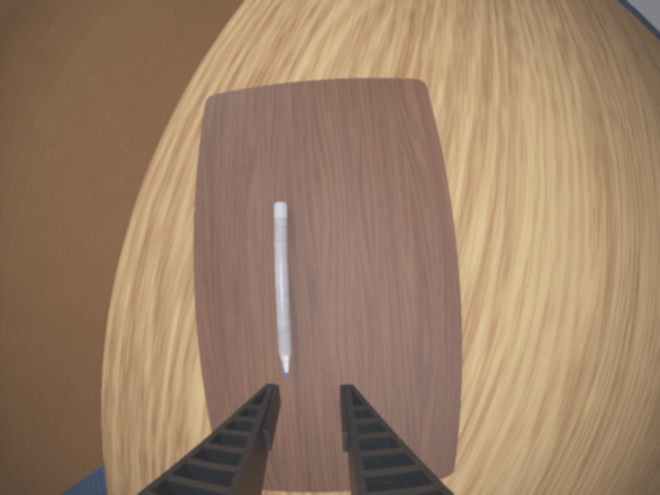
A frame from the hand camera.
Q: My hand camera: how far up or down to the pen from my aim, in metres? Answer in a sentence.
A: Measured in the wrist cam image, the pen's vertical distance from the end effector's aim line is 0.038 m up.
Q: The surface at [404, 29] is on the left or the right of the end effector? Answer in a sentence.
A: Aligning the TCP with the surface at [404, 29] requires a shift to the right.
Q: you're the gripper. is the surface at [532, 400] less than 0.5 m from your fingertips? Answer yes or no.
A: yes
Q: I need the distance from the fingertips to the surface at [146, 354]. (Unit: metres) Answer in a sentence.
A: The gap from the gripper tips to the surface at [146, 354] is around 0.163 m.
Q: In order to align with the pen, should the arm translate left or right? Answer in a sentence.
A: The side of the gripper that the pen is on is the left.
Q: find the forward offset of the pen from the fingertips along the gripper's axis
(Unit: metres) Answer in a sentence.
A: Along the tool axis, the pen sits beyond the tool tip by 0.069 m.
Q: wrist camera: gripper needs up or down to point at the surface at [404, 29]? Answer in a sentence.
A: In the camera picture, the vertical way to aim at the surface at [404, 29] is up.
